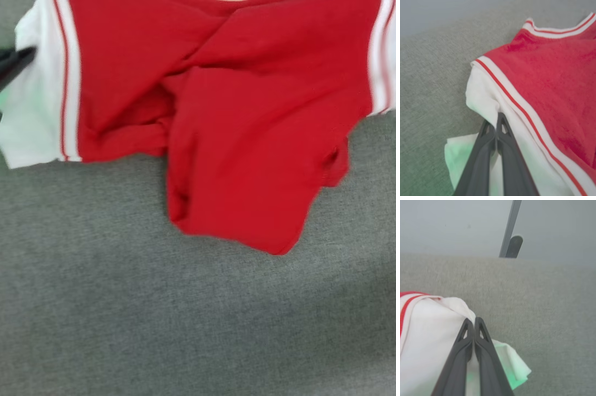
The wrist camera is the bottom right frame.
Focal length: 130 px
(1) In this picture, how far from the camera is the thin grey post at (510, 230) in inches?
Solution: 16.2 inches from the camera.
(2) How far back from the lens is the surface at (403, 278) in inches?
Solution: Around 7.6 inches.
(3) Find the depth of the surface at (502, 291). Give it in inches.
Solution: 8.7 inches or so.
